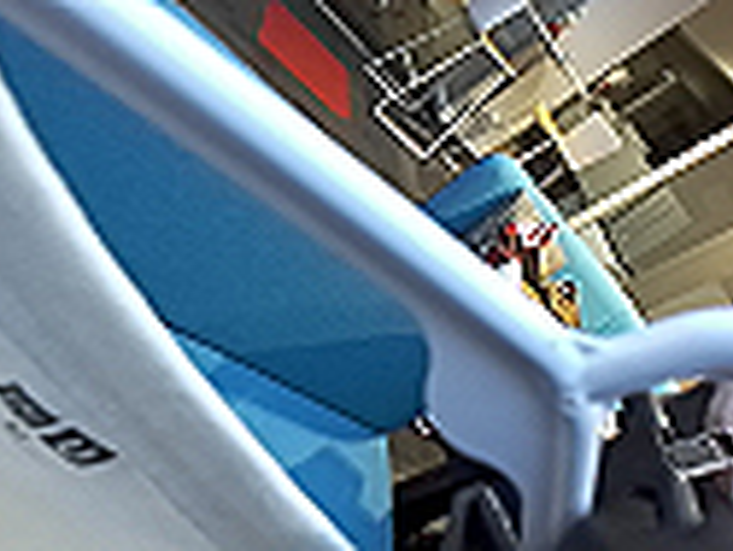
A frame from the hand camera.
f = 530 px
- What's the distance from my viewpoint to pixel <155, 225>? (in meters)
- 0.682 meters.
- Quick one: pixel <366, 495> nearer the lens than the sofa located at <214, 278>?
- No.
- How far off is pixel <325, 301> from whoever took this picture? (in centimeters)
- 77.8 centimeters.
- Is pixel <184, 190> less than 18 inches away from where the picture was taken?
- No.
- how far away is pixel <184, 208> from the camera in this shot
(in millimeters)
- 670 millimeters.
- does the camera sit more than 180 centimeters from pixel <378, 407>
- No.
